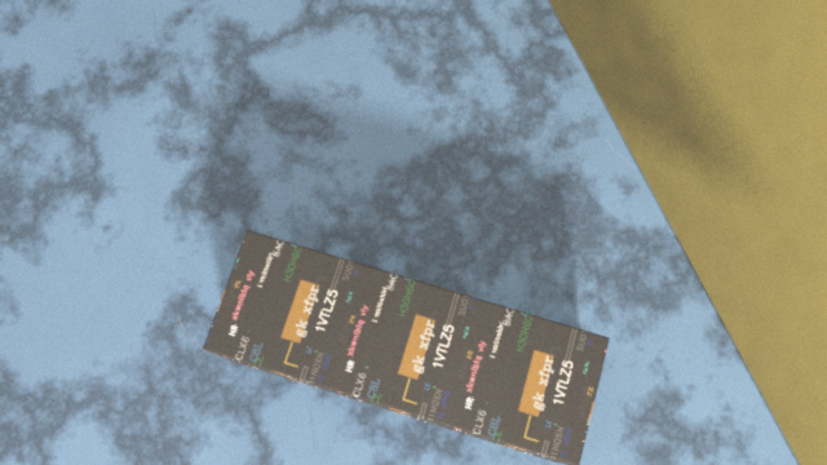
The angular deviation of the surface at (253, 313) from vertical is 90 deg.
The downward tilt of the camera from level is 75 deg.
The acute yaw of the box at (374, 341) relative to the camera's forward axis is 72 deg.
